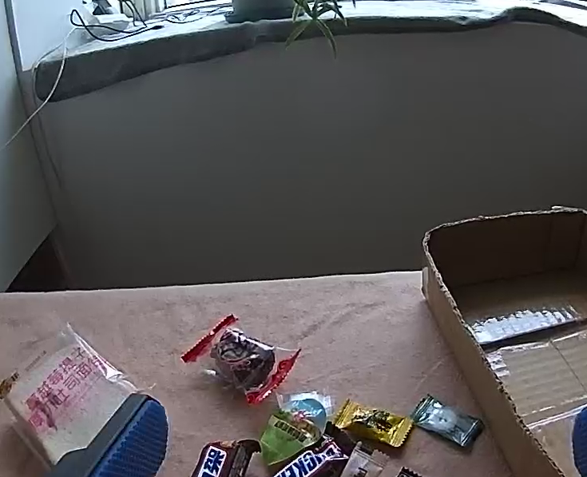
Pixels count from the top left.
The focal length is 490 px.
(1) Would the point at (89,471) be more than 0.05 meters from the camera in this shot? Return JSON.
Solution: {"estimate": true}
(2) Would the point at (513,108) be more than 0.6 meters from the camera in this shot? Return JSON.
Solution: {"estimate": true}
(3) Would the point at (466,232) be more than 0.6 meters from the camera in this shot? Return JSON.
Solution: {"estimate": false}
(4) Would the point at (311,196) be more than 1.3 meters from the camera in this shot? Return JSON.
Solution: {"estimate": false}
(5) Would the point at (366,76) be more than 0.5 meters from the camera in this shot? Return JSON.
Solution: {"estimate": true}
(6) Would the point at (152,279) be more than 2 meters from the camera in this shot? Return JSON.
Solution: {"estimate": false}
